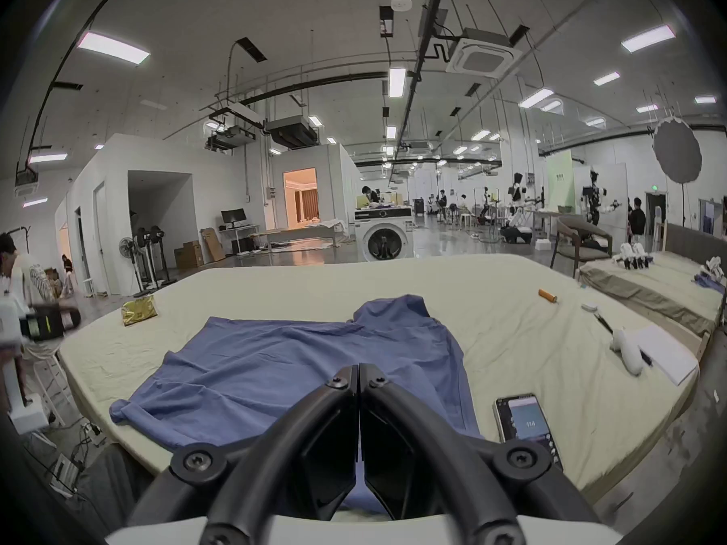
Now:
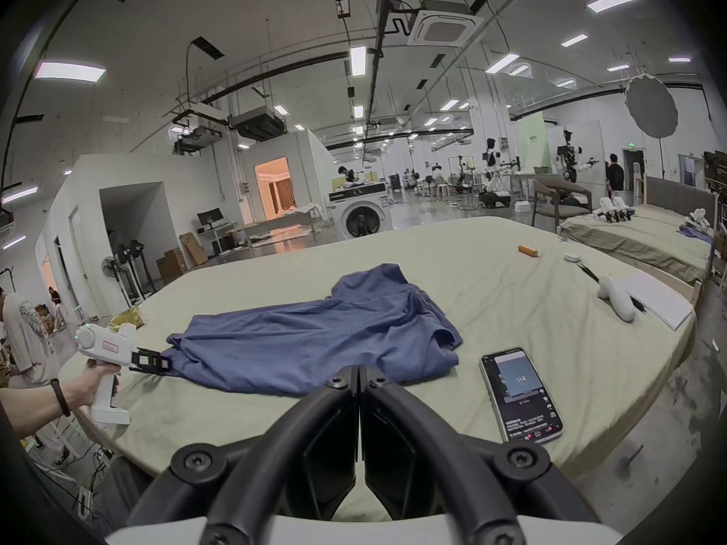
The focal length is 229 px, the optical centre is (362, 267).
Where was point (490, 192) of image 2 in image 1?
[512, 227]
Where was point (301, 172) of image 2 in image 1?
[329, 185]
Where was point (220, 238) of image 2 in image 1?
[240, 239]
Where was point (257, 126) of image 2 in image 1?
[291, 134]
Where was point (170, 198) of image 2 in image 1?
[196, 191]
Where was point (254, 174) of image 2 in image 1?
[282, 181]
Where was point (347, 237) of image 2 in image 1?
[368, 257]
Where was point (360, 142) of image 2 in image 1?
[389, 163]
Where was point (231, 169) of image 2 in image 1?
[260, 172]
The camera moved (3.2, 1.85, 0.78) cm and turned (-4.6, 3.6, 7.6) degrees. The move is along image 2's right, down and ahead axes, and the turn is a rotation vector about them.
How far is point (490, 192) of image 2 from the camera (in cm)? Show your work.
In image 1: (512, 227)
Lens distortion: too large to triangulate
Depth by eye: about 434.0 cm
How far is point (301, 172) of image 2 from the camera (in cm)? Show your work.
In image 1: (329, 185)
Lens distortion: too large to triangulate
Depth by eye: about 674.5 cm
